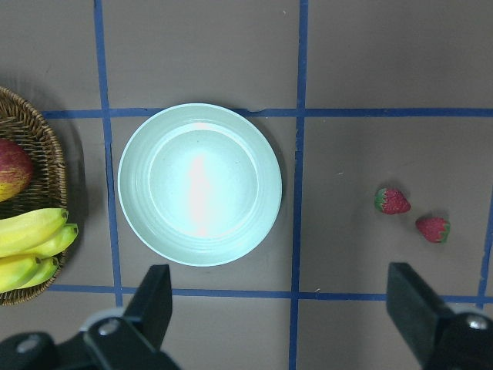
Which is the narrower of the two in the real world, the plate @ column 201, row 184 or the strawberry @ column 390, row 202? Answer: the strawberry
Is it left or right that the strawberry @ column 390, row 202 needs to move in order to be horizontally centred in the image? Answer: left
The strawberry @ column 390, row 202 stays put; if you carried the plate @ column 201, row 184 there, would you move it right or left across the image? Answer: right
